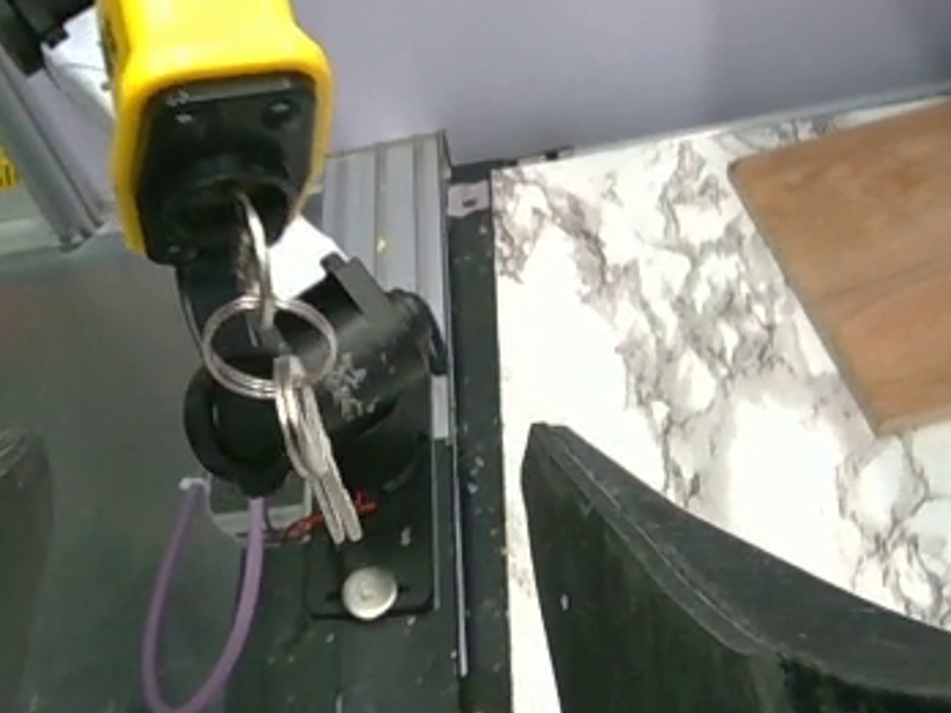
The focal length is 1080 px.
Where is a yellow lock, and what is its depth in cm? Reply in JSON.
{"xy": [222, 86], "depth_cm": 13.5}
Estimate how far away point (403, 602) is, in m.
0.565
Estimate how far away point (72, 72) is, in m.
0.569
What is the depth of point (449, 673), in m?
0.539
